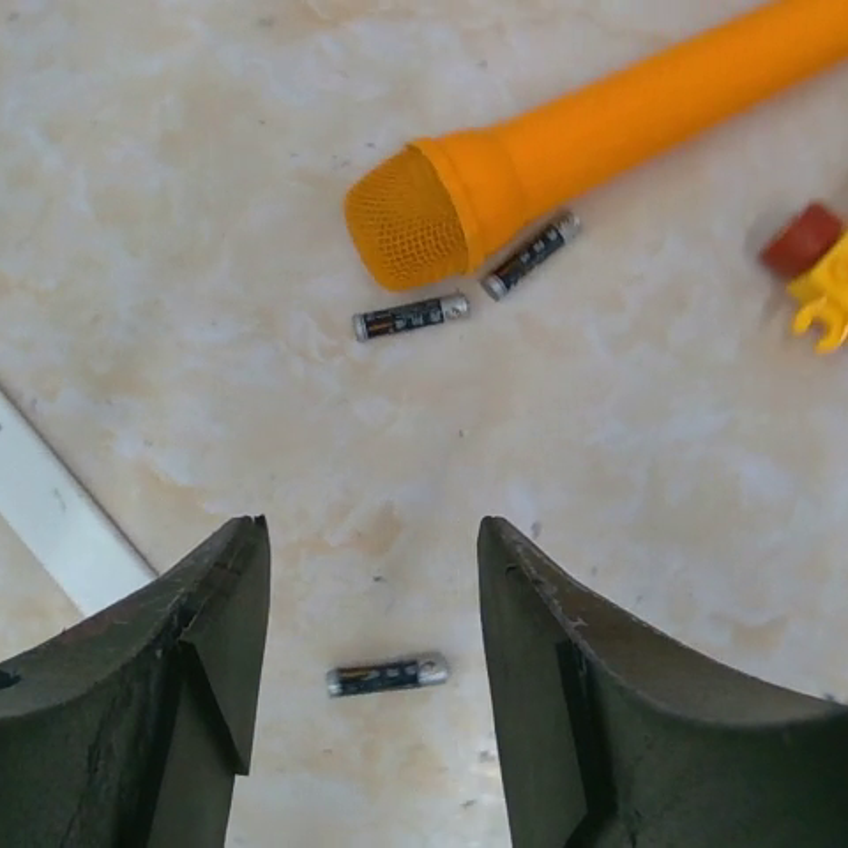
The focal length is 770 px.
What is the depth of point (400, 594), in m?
0.279
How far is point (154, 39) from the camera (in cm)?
30.0
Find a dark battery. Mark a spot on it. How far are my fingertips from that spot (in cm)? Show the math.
Where the fingertips would meet: at (368, 534), depth ≈ 14.9 cm
Dark battery: at (437, 310), depth ≈ 28.0 cm
Ahead = object depth − fingertip depth = 28.0 − 14.9 = 13.1 cm
Right of the fingertips ≈ 2.2 cm
Down from the fingertips ≈ -6.4 cm
Straight-line distance = √(ahead² + right² + down²) = √(13.1² + 2.2² + (-6.4)²) = 14.7 cm
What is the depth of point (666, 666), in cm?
7.9
